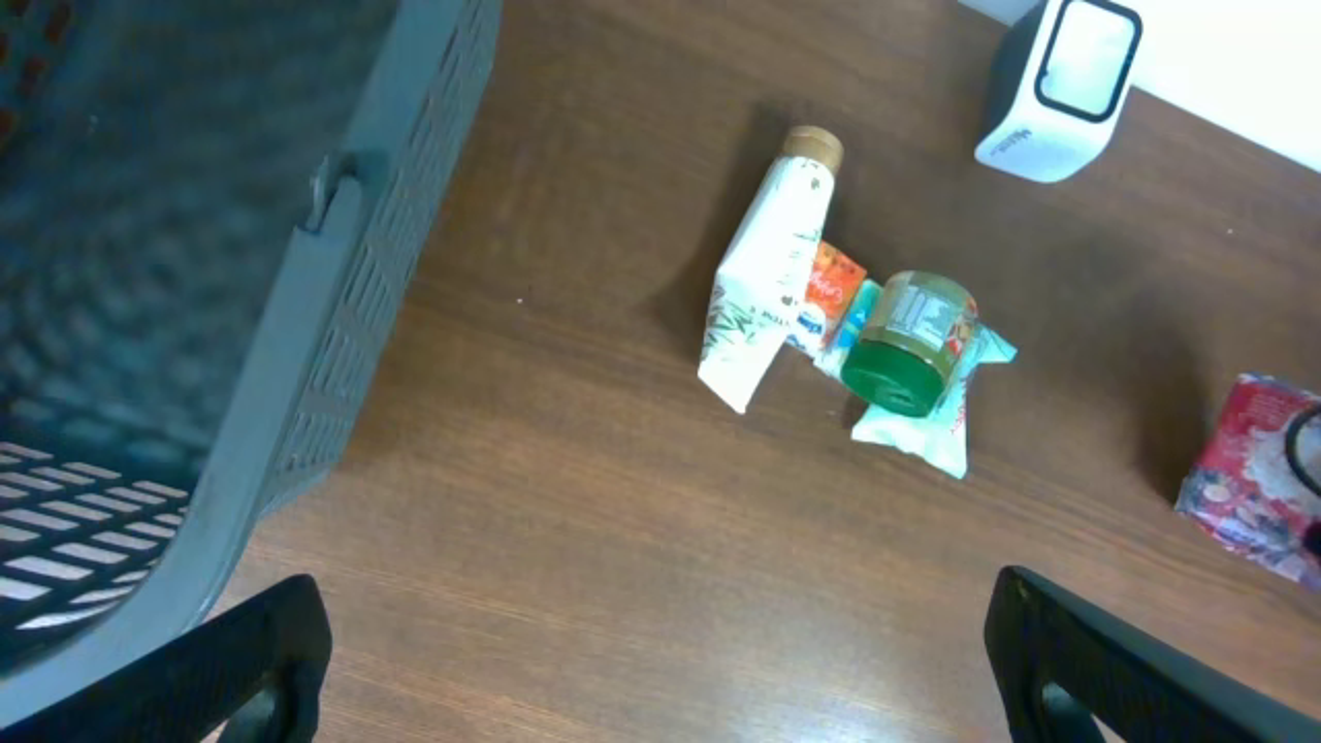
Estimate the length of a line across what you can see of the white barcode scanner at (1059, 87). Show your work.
Real span ≈ 10.0 cm
Opposite edges: (994, 71), (1122, 103)
Span in pixels = sqrt((1122 - 994)^2 + (103 - 71)^2) = 132 px
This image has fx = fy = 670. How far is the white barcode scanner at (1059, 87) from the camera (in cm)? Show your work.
Distance from the camera = focal length * real span / span in pixels = 670 * 10.0 / 132 = 50.8 cm
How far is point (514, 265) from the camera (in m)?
0.473
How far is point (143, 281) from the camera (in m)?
0.398
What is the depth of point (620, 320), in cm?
48.4
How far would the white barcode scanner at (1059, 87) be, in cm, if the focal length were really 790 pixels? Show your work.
Distance from the camera = focal length * real span / span in pixels = 790 * 10.0 / 132 = 59.8 cm
